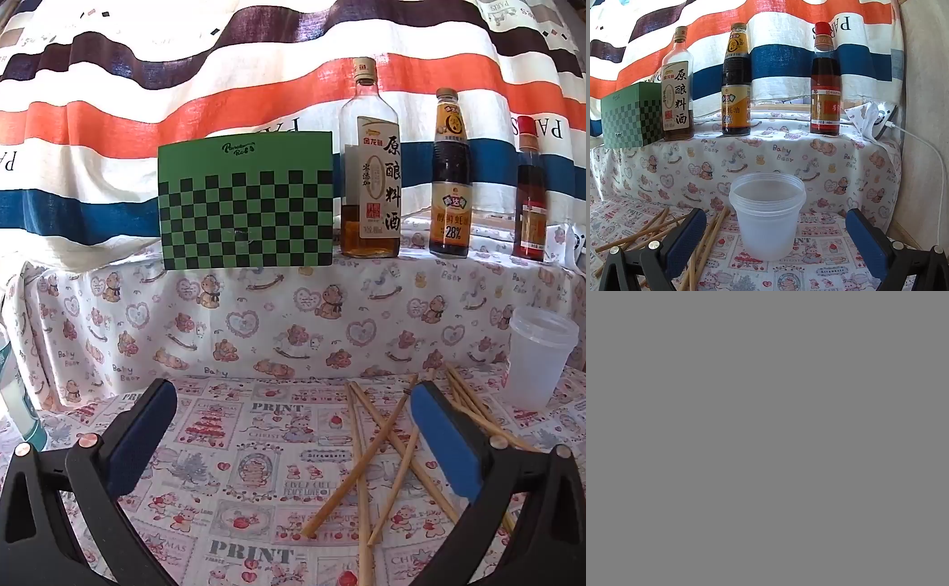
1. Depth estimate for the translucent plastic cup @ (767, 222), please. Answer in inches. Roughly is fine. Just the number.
7
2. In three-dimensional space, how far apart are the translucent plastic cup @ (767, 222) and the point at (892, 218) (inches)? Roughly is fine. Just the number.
12
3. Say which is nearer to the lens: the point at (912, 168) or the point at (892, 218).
point at (912, 168)
